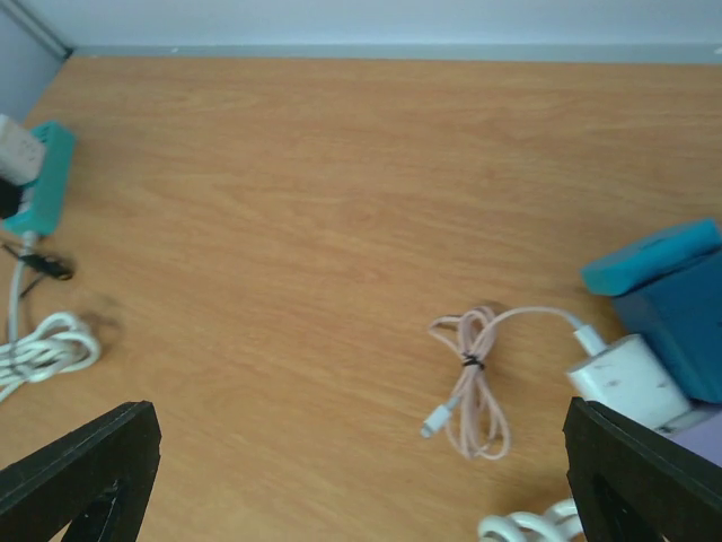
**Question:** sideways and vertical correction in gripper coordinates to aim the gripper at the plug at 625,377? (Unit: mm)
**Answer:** right 137, then down 79

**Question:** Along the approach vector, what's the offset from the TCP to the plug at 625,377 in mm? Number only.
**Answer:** 111

